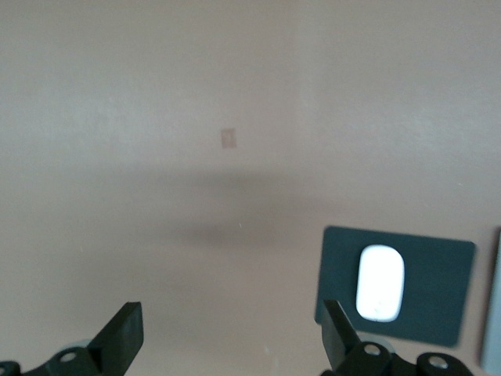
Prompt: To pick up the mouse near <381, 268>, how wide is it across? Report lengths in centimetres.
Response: 6.2 centimetres

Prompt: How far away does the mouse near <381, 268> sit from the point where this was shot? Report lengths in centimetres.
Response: 43.3 centimetres

